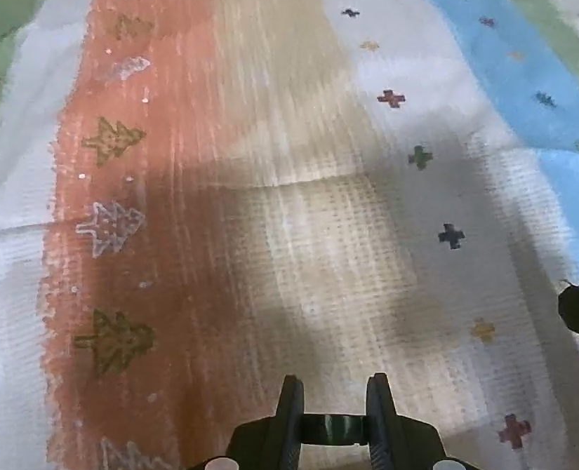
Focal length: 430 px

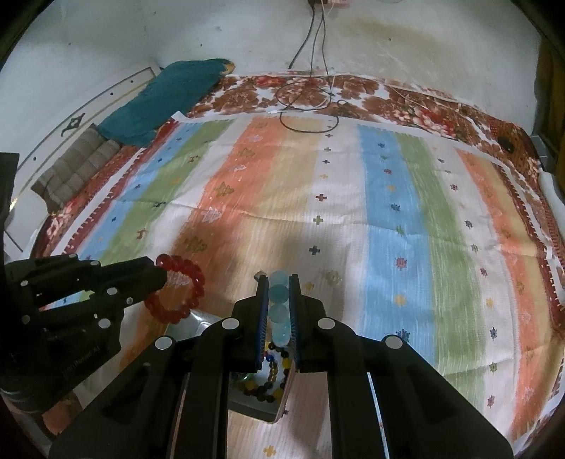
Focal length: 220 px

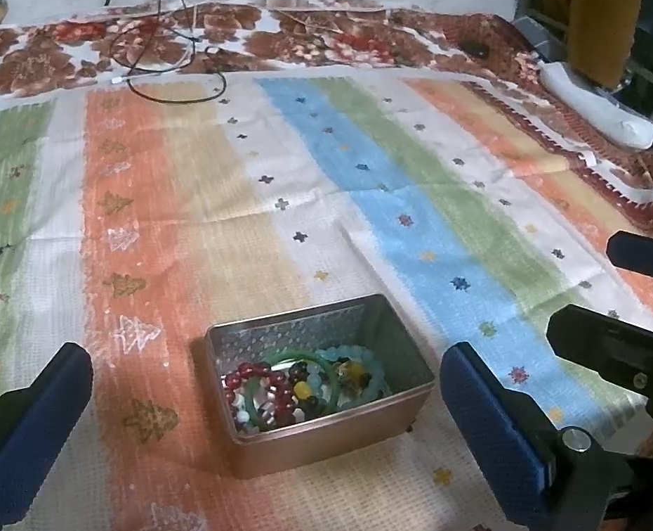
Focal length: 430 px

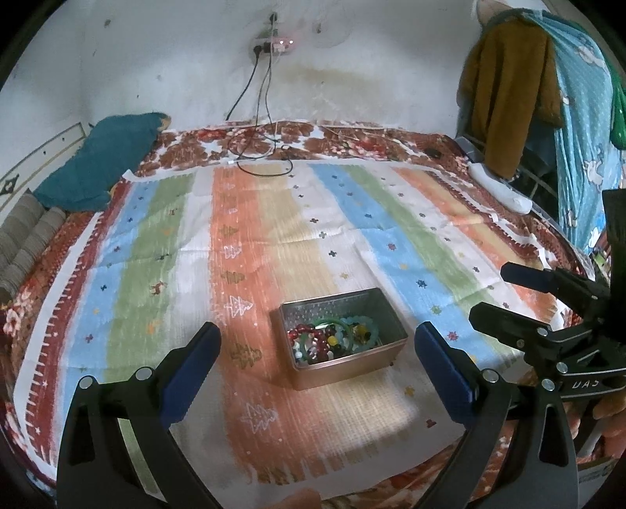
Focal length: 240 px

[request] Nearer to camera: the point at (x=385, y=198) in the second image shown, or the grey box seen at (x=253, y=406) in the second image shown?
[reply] Closer: the grey box seen at (x=253, y=406) in the second image shown
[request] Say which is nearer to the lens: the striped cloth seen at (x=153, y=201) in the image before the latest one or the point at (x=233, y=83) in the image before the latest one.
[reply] I'd say the striped cloth seen at (x=153, y=201) in the image before the latest one.
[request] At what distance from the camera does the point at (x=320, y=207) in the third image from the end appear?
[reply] Estimated at 373 mm.
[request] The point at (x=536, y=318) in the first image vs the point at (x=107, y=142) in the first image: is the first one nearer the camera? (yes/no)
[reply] Yes.
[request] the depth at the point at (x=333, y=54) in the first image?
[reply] 309 mm.
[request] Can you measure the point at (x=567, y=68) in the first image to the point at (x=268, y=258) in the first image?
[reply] Best guess: 346 mm.
